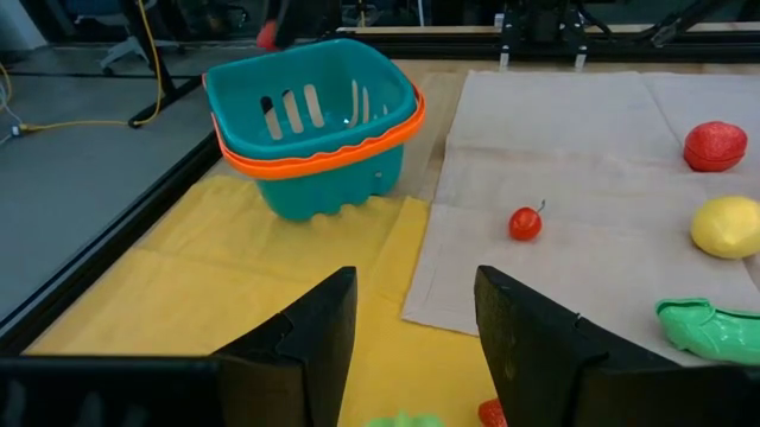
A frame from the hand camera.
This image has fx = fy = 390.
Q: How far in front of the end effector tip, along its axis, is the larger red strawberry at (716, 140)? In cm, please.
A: 23.4
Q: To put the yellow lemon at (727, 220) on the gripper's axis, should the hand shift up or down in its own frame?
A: down
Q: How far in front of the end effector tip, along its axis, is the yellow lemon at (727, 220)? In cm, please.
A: 14.7
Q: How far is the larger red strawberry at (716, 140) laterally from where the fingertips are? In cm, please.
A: right by 27.5
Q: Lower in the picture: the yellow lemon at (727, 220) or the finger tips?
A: The finger tips.
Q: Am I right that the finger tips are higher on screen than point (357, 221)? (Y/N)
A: N.
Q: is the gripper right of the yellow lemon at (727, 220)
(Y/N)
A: N.
